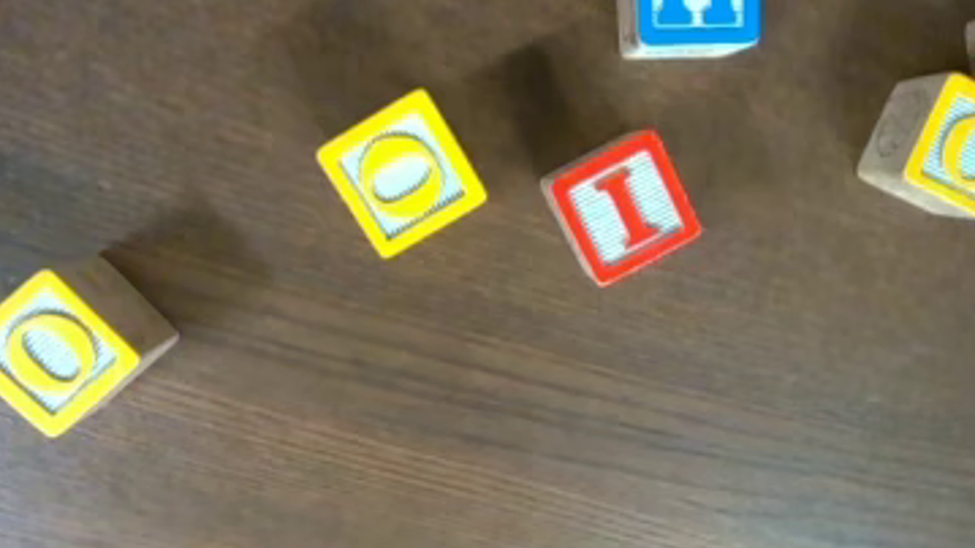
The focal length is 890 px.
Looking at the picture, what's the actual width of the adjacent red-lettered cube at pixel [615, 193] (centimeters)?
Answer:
It's about 3.1 cm across.
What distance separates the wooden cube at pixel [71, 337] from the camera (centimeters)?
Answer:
20.8 cm, roughly.
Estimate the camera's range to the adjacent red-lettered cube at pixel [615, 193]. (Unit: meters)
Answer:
0.219 m, roughly.
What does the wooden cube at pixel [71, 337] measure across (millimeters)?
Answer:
Close to 39 mm.
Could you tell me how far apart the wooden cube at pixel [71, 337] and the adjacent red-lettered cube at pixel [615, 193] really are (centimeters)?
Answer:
roughly 13.4 cm
